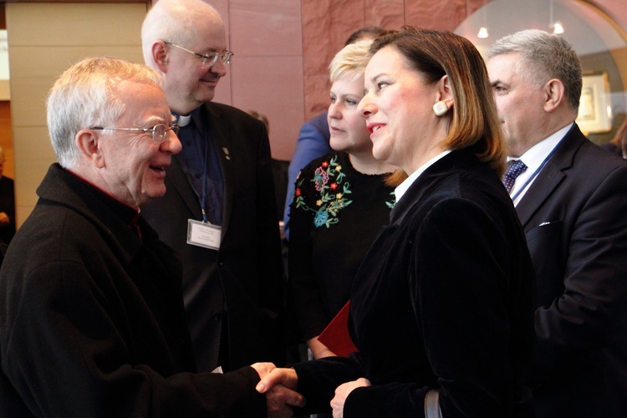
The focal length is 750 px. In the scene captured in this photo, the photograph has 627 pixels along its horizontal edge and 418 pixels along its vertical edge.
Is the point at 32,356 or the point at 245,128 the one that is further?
the point at 245,128

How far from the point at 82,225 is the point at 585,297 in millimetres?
1435

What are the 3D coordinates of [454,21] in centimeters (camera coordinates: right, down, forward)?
(110, -146, 584)

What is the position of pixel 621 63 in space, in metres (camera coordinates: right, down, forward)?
(2.40, -1.13, 5.84)

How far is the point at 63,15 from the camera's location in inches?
236

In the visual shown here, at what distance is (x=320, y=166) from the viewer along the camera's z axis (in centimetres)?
305

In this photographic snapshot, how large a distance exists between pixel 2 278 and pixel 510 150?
173cm

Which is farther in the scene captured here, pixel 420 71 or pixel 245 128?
pixel 245 128

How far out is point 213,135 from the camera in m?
2.97

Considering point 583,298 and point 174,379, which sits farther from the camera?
point 583,298

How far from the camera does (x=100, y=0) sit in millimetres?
5957

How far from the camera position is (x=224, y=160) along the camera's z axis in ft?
9.56

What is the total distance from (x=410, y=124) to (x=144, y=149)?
0.72 metres

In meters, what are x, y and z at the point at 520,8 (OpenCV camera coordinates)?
(1.61, -1.56, 5.83)

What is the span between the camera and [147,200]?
2.06 metres

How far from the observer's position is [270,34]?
18.8 feet

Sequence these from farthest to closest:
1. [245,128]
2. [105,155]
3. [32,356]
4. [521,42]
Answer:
[245,128] > [521,42] > [105,155] > [32,356]

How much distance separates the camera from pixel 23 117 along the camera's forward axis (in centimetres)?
611

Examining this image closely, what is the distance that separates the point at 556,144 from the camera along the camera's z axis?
256 centimetres

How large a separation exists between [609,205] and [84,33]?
485 cm

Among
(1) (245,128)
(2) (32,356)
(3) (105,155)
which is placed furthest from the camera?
(1) (245,128)

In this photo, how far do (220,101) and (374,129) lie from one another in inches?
155

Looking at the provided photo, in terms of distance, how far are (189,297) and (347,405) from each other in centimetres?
114
